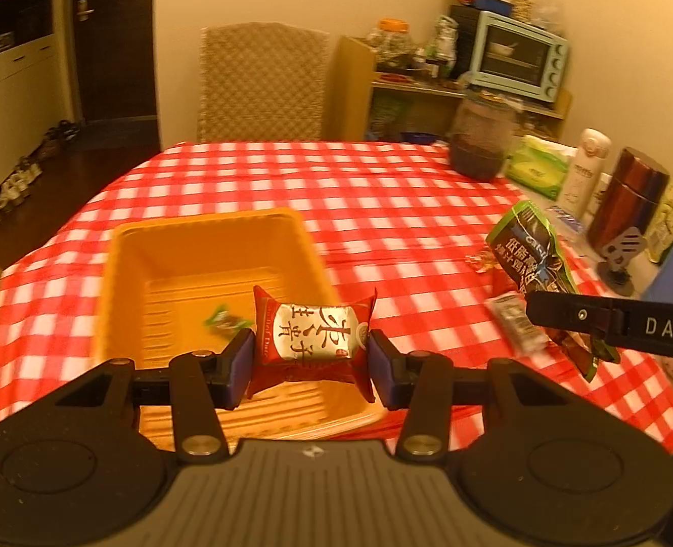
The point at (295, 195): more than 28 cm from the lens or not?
yes

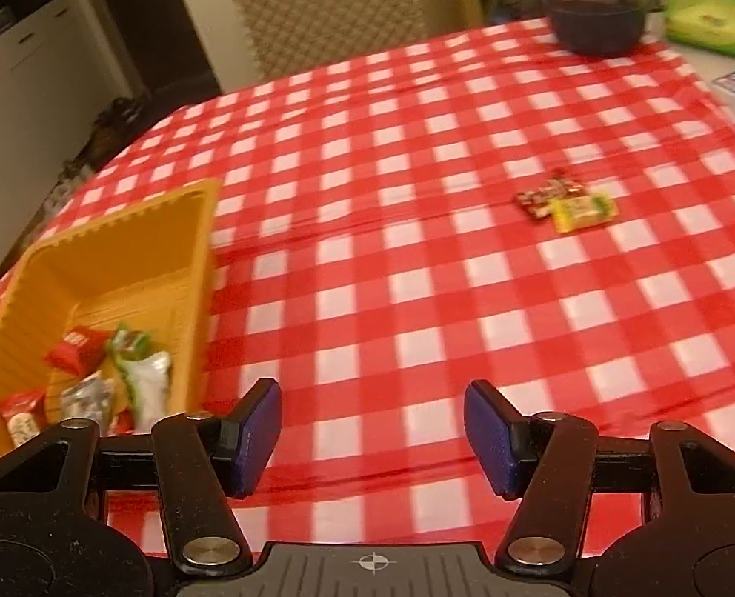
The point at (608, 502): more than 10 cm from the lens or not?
yes

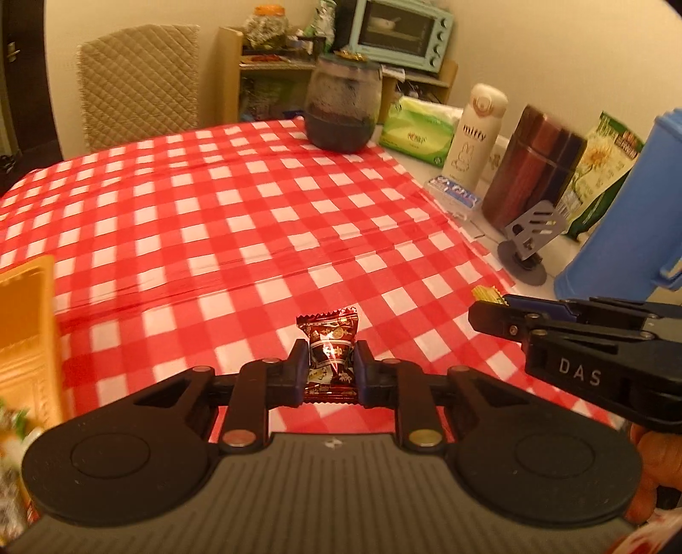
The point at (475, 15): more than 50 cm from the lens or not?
yes

